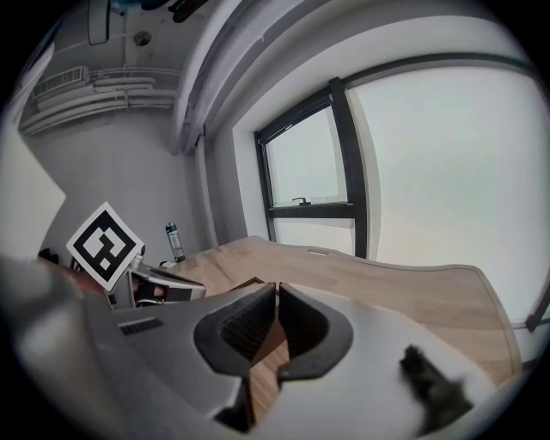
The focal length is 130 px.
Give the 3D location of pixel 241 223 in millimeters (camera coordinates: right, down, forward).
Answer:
(-382, 52, 1314)

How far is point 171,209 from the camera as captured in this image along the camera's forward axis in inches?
64.17

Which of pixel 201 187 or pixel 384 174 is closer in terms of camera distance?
pixel 384 174

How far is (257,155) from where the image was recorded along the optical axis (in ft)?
4.260

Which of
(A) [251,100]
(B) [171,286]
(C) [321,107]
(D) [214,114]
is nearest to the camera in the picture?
(B) [171,286]

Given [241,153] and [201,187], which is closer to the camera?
[241,153]

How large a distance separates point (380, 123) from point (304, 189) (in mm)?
735

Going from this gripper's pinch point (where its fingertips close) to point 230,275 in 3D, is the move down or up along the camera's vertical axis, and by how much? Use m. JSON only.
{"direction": "down", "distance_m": 0.187}

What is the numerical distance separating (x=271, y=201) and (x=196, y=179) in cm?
139.8

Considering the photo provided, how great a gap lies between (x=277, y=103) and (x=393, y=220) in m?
1.186

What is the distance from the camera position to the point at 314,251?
635mm

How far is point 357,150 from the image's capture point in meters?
0.630

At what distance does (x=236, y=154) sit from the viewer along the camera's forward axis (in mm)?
1143

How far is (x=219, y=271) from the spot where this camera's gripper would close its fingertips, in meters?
0.559

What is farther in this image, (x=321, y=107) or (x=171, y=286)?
(x=321, y=107)

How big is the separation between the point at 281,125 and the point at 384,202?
3.387 feet

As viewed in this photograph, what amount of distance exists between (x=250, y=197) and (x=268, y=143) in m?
0.596

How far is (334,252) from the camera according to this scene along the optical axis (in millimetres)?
583

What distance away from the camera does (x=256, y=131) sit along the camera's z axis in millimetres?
1245

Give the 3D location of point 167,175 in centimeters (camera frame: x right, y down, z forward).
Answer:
(-166.3, -64.8, 155.2)

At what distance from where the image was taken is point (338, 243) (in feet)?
3.089

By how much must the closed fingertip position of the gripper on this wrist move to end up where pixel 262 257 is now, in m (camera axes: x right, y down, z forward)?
(-0.073, 0.149, 0.553)

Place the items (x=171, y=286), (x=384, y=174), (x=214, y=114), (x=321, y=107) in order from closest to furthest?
1. (x=171, y=286)
2. (x=384, y=174)
3. (x=321, y=107)
4. (x=214, y=114)

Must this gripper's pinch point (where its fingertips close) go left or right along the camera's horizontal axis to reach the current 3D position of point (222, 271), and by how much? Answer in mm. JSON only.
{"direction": "left", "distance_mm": 252}

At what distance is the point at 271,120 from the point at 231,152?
0.507 metres

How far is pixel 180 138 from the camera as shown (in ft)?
4.199

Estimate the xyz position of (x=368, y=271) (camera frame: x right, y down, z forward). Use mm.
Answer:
(314, 182, 382)
